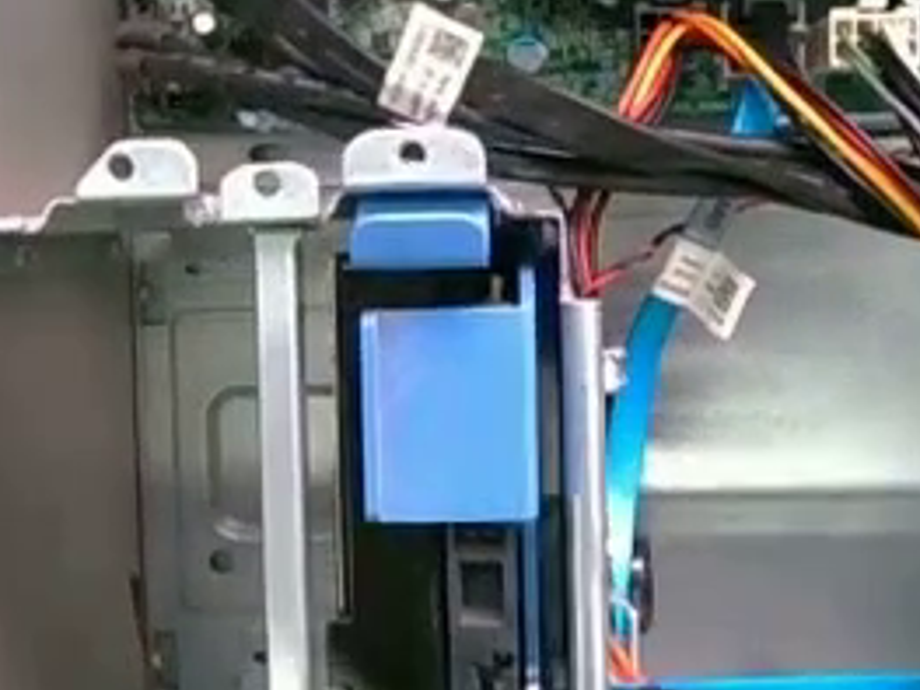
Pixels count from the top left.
the blue block located at <449, 376> - width: 0.8 inches.
the blue block located at <449, 376> depth from viewpoint: 6.6 inches.
